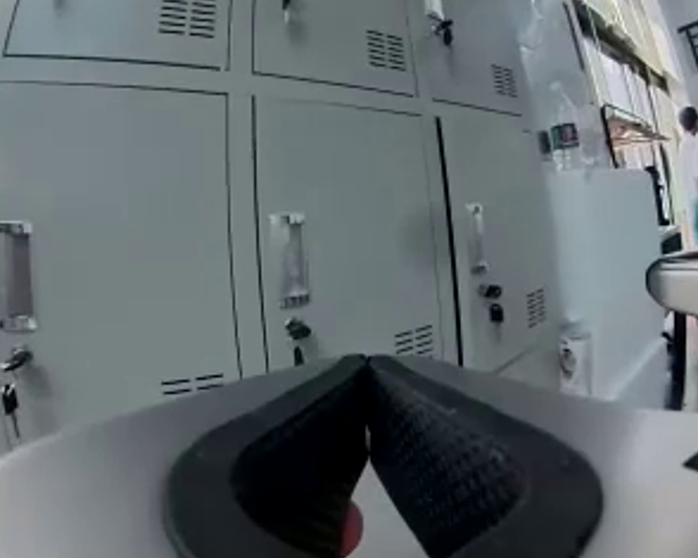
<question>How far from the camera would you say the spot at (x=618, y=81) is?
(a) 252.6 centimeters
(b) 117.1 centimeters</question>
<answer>a</answer>
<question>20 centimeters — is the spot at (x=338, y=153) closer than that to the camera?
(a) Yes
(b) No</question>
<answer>b</answer>
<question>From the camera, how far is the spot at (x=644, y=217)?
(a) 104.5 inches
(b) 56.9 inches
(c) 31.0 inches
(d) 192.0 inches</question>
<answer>c</answer>
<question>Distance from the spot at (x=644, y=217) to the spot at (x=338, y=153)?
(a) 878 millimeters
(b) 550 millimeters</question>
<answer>a</answer>
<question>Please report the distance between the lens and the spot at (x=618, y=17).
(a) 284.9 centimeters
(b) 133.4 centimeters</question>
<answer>a</answer>
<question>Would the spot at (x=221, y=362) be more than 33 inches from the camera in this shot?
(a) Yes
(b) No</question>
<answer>b</answer>
